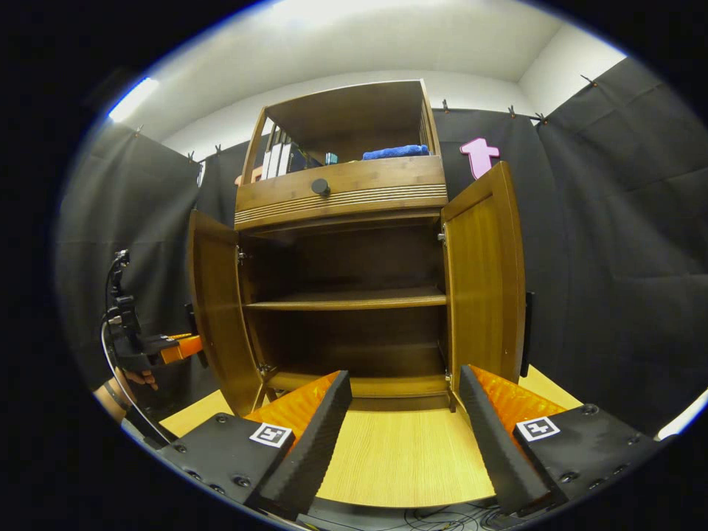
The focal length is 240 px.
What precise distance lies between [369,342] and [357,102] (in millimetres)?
992

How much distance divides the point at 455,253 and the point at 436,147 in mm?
311

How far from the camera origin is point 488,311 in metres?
0.274

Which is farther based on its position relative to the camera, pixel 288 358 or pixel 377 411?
pixel 288 358

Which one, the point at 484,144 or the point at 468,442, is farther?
the point at 484,144

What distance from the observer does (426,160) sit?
1.519 ft

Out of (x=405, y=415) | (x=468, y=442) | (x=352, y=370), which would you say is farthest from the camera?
(x=352, y=370)

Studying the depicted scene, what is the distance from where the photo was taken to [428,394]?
0.488 metres

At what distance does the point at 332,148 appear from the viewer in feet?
2.874

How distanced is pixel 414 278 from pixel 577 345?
0.813 metres

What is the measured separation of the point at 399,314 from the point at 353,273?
0.773ft

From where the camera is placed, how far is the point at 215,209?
3.546 feet

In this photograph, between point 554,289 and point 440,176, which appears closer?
point 440,176

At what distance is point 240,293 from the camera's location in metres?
0.551

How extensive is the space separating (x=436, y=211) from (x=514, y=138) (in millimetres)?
836

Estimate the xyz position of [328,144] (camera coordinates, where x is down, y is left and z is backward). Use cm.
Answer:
(-57.6, 13.2, -88.1)

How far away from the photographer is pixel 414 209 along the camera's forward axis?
1.548 ft

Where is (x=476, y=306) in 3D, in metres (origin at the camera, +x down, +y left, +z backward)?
(0.072, -0.185, -0.319)

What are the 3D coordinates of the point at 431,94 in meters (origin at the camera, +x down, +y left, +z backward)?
(-1.046, -0.346, -0.883)

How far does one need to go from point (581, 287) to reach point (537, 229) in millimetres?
344

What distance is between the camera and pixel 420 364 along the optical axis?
2.138 feet

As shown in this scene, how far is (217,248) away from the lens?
0.474 m

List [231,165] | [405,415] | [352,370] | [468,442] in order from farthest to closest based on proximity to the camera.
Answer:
[231,165]
[352,370]
[405,415]
[468,442]
